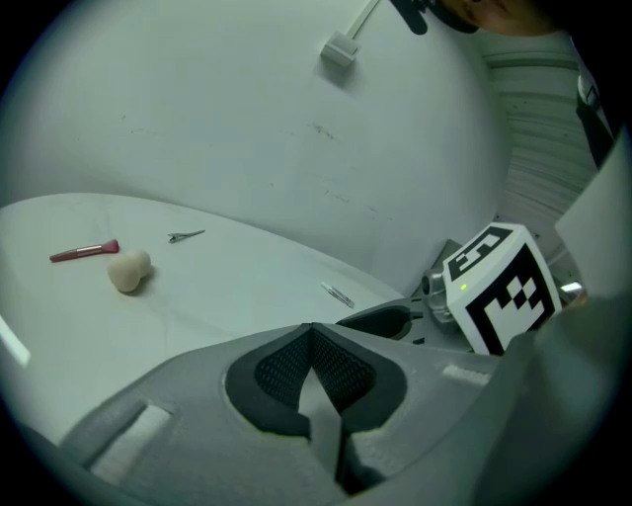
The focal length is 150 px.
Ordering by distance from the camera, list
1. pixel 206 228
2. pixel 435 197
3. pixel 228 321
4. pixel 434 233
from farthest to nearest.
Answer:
pixel 434 233
pixel 435 197
pixel 206 228
pixel 228 321

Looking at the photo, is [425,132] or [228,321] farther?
[425,132]

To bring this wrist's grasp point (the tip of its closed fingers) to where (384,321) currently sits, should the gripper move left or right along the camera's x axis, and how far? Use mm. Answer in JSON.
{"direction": "right", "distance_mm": 72}

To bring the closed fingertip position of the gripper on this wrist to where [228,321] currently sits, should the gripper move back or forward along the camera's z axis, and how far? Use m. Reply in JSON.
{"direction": "forward", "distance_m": 0.036}

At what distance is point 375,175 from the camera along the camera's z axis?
1.477 feet

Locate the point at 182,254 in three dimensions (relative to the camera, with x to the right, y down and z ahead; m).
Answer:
(-0.212, 0.005, 0.191)

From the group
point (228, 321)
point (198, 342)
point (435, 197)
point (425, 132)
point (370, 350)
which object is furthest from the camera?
point (435, 197)

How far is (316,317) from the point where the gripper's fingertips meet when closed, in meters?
0.114

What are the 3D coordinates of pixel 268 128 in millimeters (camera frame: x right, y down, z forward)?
(-121, -312, 307)

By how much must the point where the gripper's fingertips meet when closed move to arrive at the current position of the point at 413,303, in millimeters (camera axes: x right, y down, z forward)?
(95, 2, 26)

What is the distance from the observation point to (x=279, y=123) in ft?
1.007

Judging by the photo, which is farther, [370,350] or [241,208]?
[241,208]

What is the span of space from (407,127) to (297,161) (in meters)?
0.424

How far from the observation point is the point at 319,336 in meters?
0.090

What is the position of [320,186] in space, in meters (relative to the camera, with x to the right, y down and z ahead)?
(0.015, -0.193, 0.421)

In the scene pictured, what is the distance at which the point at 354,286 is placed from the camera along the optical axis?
352 mm

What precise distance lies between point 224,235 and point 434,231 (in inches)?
37.42

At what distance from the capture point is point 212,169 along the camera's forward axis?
0.314 metres

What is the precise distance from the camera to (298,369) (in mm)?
84

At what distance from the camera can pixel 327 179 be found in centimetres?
41.6

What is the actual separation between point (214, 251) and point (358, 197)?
0.441m

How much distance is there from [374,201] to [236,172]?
1.470ft

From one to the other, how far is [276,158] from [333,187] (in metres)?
0.185

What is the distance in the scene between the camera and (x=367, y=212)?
51.1 cm

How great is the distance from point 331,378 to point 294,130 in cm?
47.3

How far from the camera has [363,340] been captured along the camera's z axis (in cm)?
7.4

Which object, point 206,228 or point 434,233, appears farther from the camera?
point 434,233
